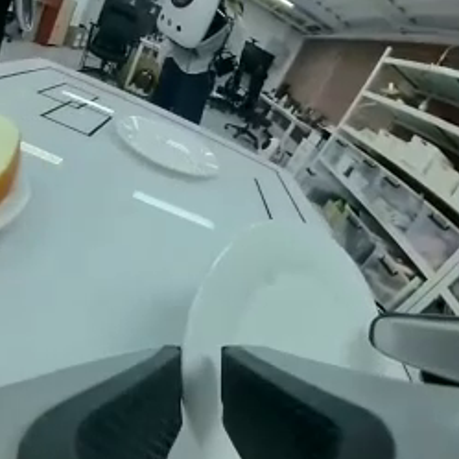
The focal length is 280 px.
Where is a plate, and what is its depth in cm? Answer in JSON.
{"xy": [155, 141], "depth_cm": 38.7}
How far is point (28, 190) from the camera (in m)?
0.18
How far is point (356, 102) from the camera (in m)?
2.71
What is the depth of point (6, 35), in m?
3.41
